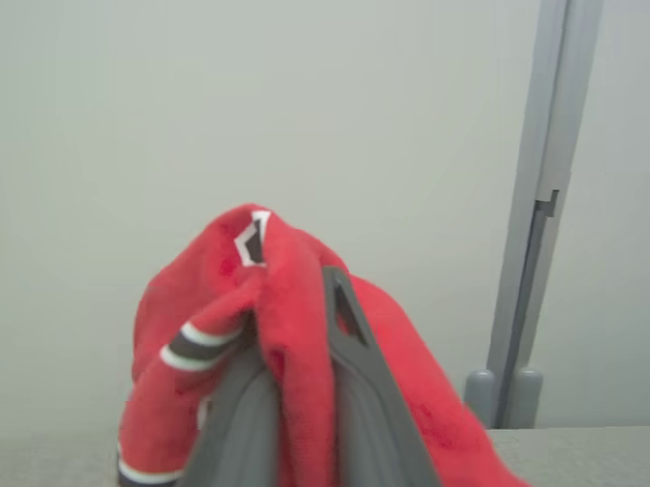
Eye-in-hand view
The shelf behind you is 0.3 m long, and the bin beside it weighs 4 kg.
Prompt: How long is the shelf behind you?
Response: 0.3 m

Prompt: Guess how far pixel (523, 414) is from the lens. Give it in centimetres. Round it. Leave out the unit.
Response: 66

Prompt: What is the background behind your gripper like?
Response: It is a plain, pale wall or panel with a grey surface along the bottom.

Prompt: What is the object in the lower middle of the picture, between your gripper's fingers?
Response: It is a bunched-up red cloth item with black and white stripes, possibly a garment.

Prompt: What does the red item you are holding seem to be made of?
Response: It seems to be made of soft fabric.

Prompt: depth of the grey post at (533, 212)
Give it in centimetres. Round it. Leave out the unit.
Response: 56

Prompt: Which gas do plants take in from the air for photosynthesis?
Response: Plants take in carbon dioxide for photosynthesis.

